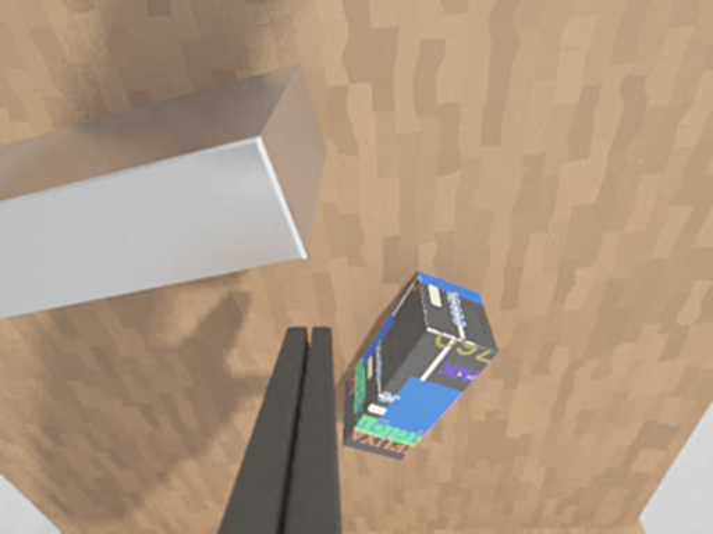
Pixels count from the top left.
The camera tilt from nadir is 36 degrees.
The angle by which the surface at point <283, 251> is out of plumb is 90 degrees.
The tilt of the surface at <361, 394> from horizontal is 90 degrees.
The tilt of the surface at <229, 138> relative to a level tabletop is 89 degrees.
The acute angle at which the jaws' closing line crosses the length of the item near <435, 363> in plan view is 67 degrees.
